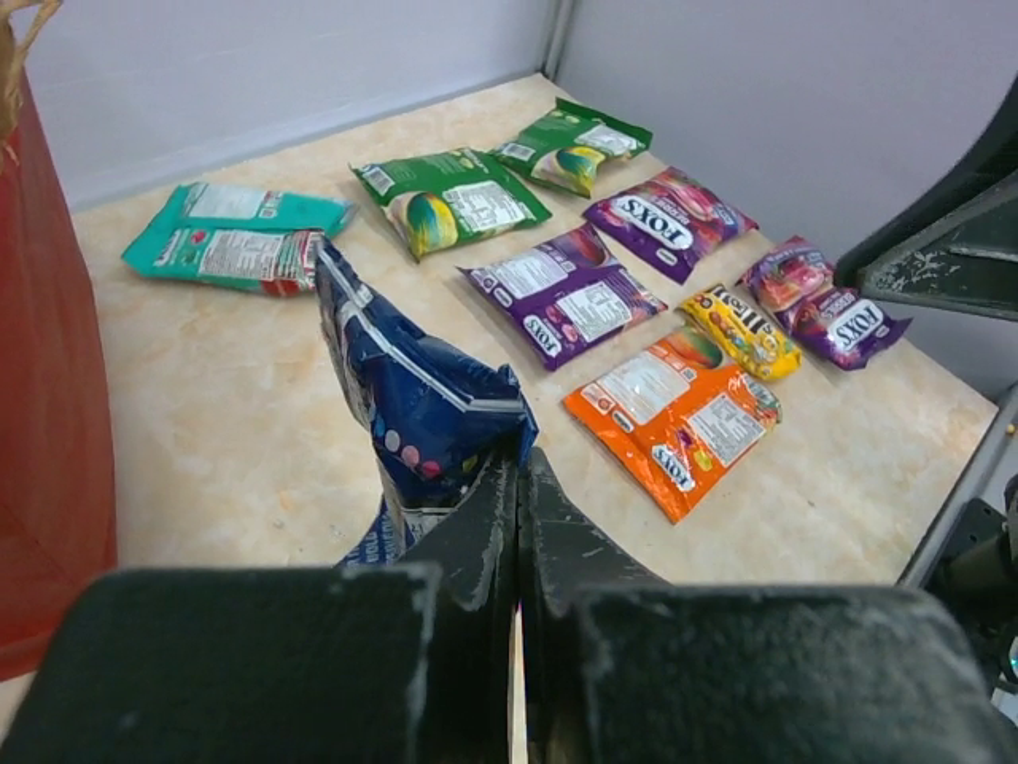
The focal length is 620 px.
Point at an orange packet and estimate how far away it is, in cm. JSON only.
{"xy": [676, 413], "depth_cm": 52.2}
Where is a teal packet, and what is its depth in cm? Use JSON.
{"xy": [239, 237], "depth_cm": 53.3}
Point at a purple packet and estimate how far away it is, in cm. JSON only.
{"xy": [567, 293], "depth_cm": 57.9}
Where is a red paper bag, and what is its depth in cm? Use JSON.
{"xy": [58, 534], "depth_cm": 27.5}
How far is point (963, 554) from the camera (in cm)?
48.4
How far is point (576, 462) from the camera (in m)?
0.500
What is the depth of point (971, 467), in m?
0.587
